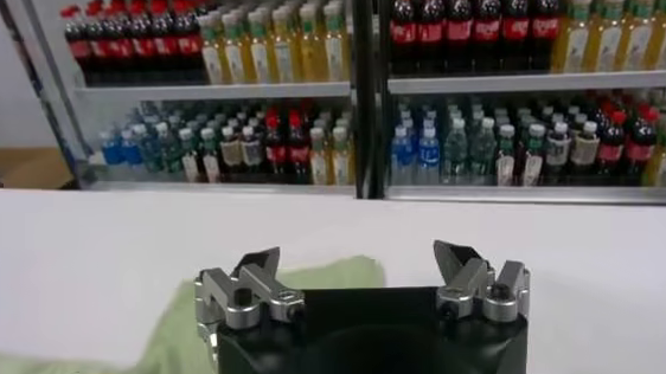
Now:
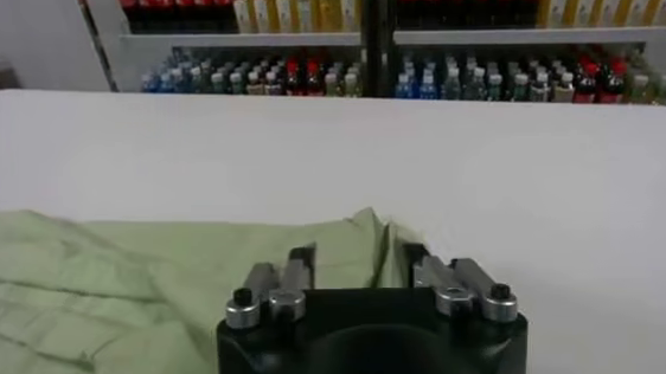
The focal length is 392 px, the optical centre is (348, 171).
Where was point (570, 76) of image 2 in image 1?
[594, 126]
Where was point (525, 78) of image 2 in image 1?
[542, 129]
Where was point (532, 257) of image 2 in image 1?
out of view
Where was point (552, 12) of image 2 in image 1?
[571, 54]
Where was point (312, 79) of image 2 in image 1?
[295, 134]
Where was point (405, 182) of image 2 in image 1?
out of view
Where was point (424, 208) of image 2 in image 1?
out of view
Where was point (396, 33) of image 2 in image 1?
[390, 82]
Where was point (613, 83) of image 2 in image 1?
[643, 132]
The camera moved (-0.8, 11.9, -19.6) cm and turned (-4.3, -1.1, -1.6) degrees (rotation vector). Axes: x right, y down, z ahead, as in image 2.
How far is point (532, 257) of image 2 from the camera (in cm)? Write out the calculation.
Same point in image 1: out of view, so can't triangulate
Estimated depth ≈ 35.3 cm
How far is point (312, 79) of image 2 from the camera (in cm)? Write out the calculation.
Same point in image 1: (295, 134)
Lens distortion: small
With the camera's turn undone = (295, 134) rotated by (4.3, 1.1, 1.6) degrees = (304, 103)
Disparity in y = 103 - 79 = 24 px
Pixels from centre = 103 - 171 = -68 px
Depth = (focal length × move down - pixels from centre × move ahead) / disparity = (392 × 11.9 - (-68) × (-19.6)) / 24 = (4664.8 - 1332.8) / 24 = 3332 / 24 = 138.8 cm
